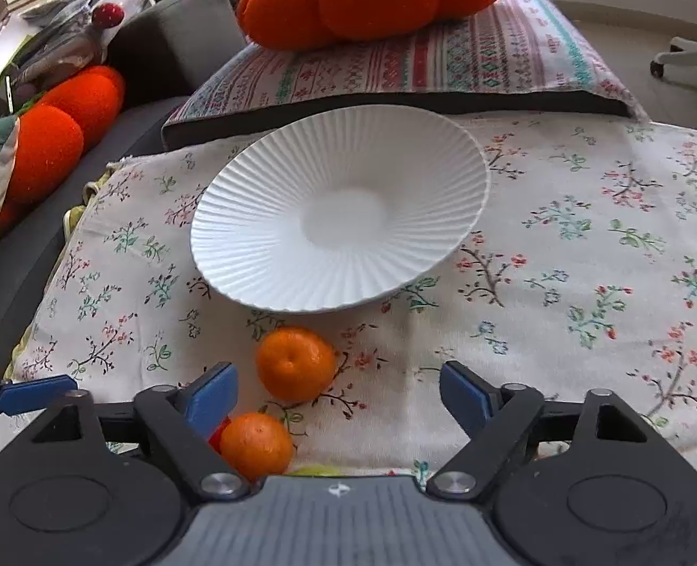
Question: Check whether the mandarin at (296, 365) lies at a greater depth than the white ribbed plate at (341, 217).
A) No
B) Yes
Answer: A

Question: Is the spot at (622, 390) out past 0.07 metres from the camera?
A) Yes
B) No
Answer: A

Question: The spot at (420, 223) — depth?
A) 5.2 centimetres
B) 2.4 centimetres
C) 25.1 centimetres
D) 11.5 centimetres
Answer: C

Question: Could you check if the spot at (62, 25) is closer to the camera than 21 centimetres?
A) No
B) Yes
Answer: A

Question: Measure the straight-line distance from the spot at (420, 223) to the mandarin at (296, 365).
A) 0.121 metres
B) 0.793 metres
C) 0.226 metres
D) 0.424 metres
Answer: A

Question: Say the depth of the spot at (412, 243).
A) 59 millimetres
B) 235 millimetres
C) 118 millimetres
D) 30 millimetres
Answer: B

